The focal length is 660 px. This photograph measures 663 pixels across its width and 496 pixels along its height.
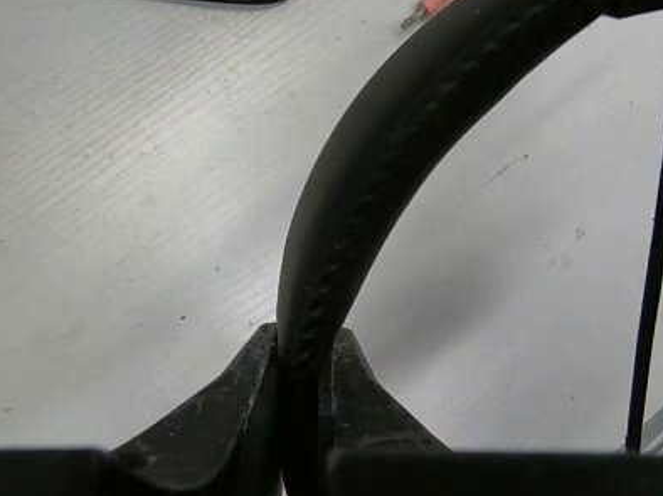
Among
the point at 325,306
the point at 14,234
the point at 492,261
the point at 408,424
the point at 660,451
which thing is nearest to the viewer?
the point at 408,424

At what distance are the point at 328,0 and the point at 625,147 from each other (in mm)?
165

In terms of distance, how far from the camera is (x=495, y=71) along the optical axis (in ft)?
0.318

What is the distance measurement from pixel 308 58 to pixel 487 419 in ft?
0.606

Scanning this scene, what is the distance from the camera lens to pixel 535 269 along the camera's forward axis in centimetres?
31.7

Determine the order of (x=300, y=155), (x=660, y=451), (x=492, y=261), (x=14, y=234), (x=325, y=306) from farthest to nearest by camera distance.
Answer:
(x=660, y=451) → (x=492, y=261) → (x=300, y=155) → (x=14, y=234) → (x=325, y=306)

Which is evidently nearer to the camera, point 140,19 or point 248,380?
point 248,380

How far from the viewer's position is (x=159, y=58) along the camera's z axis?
26.3cm

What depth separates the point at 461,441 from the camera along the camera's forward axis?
309mm

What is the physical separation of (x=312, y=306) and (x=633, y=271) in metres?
0.274

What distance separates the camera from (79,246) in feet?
0.839

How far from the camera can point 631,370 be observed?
13.23 inches

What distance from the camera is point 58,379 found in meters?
0.254

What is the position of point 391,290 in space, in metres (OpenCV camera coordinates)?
(0.027, 0.019, 0.295)

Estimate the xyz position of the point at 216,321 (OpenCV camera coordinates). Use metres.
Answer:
(-0.048, 0.031, 0.272)

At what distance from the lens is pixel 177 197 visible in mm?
266

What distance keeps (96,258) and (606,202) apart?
0.790ft

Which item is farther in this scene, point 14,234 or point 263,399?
point 14,234

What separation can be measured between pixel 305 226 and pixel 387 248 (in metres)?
0.180

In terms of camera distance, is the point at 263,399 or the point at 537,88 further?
the point at 537,88

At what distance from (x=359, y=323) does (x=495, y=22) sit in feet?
0.670

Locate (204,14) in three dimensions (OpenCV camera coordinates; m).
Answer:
(-0.051, -0.094, 0.267)

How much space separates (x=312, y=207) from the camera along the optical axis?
11.7 centimetres
